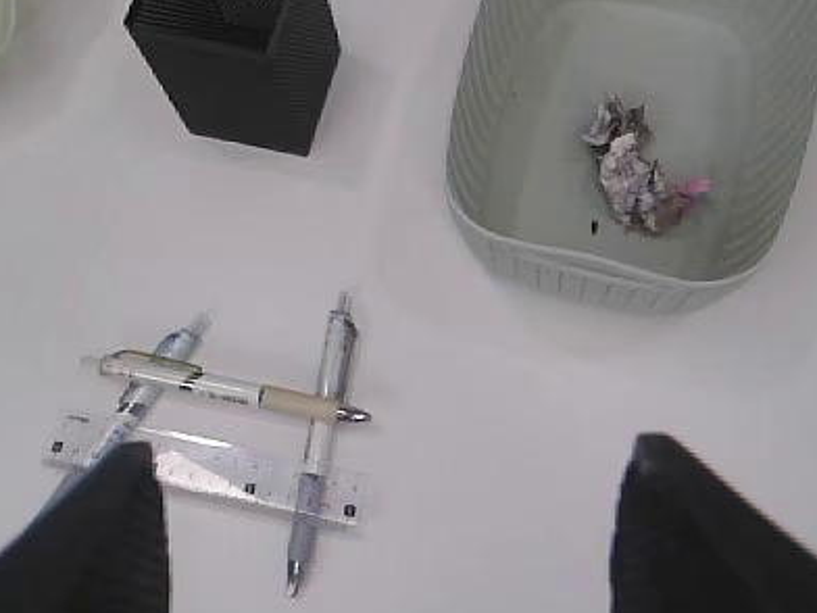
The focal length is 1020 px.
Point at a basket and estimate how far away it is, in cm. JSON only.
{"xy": [684, 5], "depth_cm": 56.9}
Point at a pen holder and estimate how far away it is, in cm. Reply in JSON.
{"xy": [230, 21], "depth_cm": 57.8}
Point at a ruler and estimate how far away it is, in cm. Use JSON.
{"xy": [207, 468], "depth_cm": 50.6}
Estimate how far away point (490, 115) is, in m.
0.538
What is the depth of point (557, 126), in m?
0.559
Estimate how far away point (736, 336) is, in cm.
50.9
